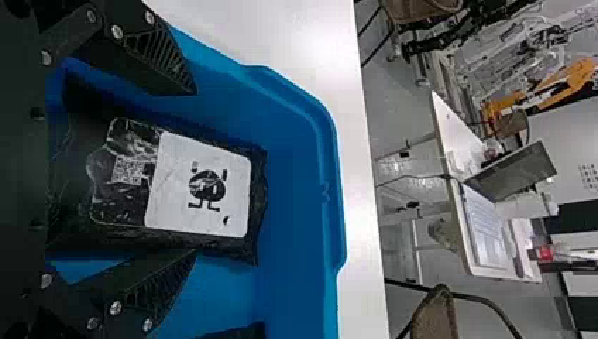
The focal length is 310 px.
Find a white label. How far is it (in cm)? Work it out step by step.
Position in the image: (198, 204)
Endpoints: (194, 232), (207, 144)
Span in the image = sqrt((207 - 194)**2 + (232 - 144)**2) = 89 px
Physical span ~ 5.6 cm
Depth = focal length * physical span / span in the image = 310 * 5.6 / 89 = 19.5 cm
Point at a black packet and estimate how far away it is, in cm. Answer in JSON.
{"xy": [109, 139], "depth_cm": 15.7}
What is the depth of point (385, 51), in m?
2.854
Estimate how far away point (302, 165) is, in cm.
23.5
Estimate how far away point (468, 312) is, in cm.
287.6
